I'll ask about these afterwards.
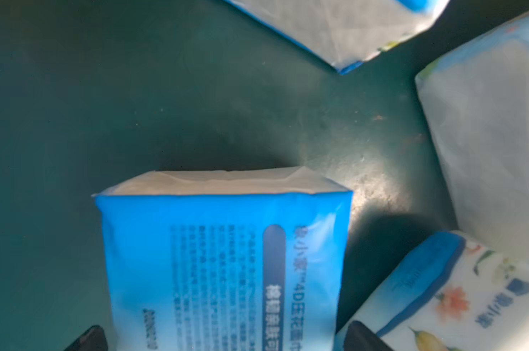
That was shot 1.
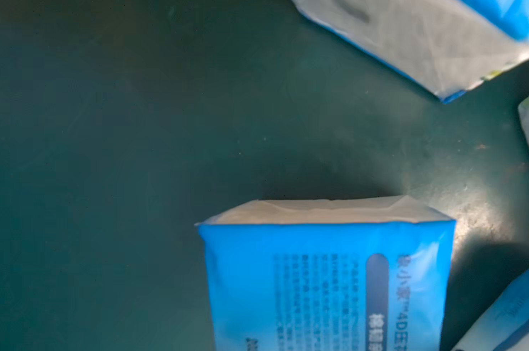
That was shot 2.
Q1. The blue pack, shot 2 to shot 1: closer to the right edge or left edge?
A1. left edge

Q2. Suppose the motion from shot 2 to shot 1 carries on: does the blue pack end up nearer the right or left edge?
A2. left

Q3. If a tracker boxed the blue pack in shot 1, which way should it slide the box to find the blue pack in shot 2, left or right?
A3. right

